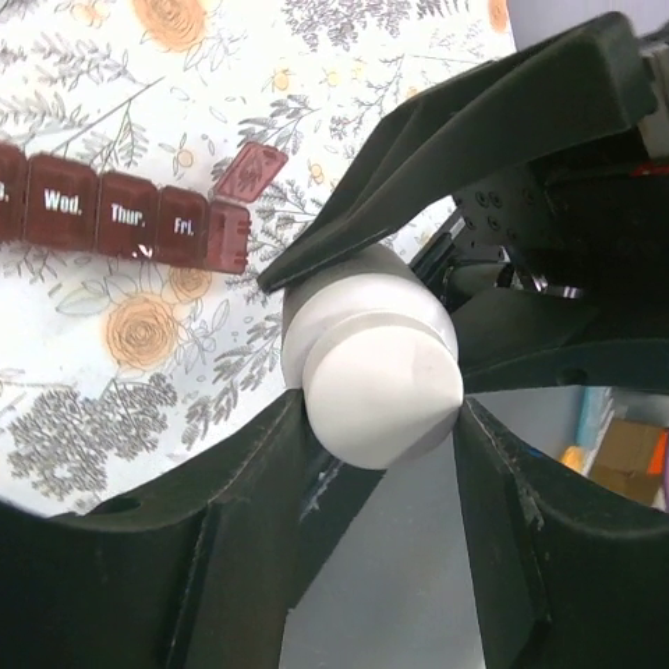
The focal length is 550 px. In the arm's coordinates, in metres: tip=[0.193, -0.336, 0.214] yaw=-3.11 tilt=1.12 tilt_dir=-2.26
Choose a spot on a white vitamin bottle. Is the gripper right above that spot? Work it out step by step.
White vitamin bottle: at (371, 351)
Going straight down, the gripper lands at: (64, 344)
Gap right in the picture: about -0.015 m (as if seen from straight overhead; perspective puts the point's pixel right of the landing spot)
Gap up in the picture: about 0.017 m
Picture right, in the arm's axes = (cos(yaw), sin(yaw)) = (cos(-3.11), sin(-3.11)) = (-1.000, -0.032)
Picture up, in the arm's axes = (-sin(yaw), cos(yaw)) = (0.032, -1.000)
Move = gap right * picture right + gap up * picture up = -0.015 * (-1.000, -0.032) + 0.017 * (0.032, -1.000) = (0.016, -0.017) m
New position = tip + move = (0.193, -0.336) + (0.016, -0.017) = (0.209, -0.353) m
Length of the move = sqrt(0.016^2 + (-0.017)^2) = 0.023 m
Lined up (within 0.02 m)? 0.023 >= 0.02, so no
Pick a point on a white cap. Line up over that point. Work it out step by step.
White cap: at (383, 379)
Going straight down, the gripper lands at: (64, 344)
Gap right in the picture: about -0.014 m (as if seen from straight overhead; perspective puts the point's pixel right of the landing spot)
Gap up in the picture: about 0.010 m (as if seen from straight overhead; perspective puts the point's pixel below the landing spot)
Picture right, in the arm's axes = (cos(yaw), sin(yaw)) = (cos(-3.11), sin(-3.11)) = (-1.000, -0.032)
Picture up, in the arm's axes = (-sin(yaw), cos(yaw)) = (0.032, -1.000)
Move = gap right * picture right + gap up * picture up = -0.014 * (-1.000, -0.032) + 0.010 * (0.032, -1.000) = (0.014, -0.010) m
New position = tip + move = (0.193, -0.336) + (0.014, -0.010) = (0.207, -0.346) m
Length of the move = sqrt(0.014^2 + (-0.010)^2) = 0.017 m
Lined up before the move (within 0.02 m)? 0.017 < 0.02, so yes
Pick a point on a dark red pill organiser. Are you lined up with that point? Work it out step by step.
Dark red pill organiser: at (49, 201)
Going straight down, the gripper lands at: (64, 344)
Gap right in the picture: about -0.012 m
Gap up in the picture: about 0.064 m
Picture right, in the arm's axes = (cos(yaw), sin(yaw)) = (cos(-3.11), sin(-3.11)) = (-1.000, -0.032)
Picture up, in the arm's axes = (-sin(yaw), cos(yaw)) = (0.032, -1.000)
Move = gap right * picture right + gap up * picture up = -0.012 * (-1.000, -0.032) + 0.064 * (0.032, -1.000) = (0.014, -0.064) m
New position = tip + move = (0.193, -0.336) + (0.014, -0.064) = (0.207, -0.400) m
Length of the move = sqrt(0.014^2 + (-0.064)^2) = 0.066 m
Lined up (within 0.02 m)? 0.066 >= 0.02, so no
